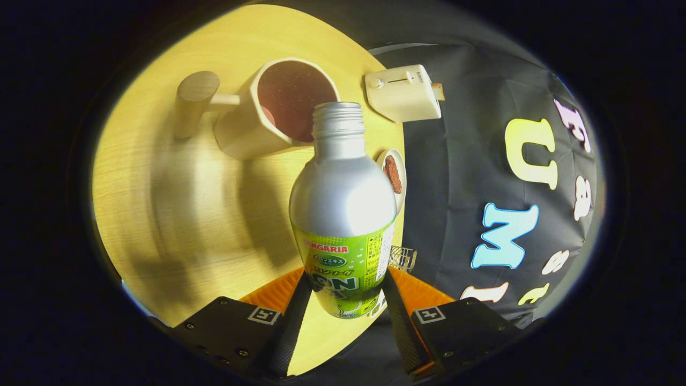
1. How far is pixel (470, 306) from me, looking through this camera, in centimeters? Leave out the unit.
6.1
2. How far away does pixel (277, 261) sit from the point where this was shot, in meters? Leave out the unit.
0.241
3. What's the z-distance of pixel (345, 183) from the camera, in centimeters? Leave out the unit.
8.1
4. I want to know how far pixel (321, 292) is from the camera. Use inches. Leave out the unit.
4.6
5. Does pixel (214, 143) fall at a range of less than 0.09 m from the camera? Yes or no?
no
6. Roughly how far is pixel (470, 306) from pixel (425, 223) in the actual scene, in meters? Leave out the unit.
0.661
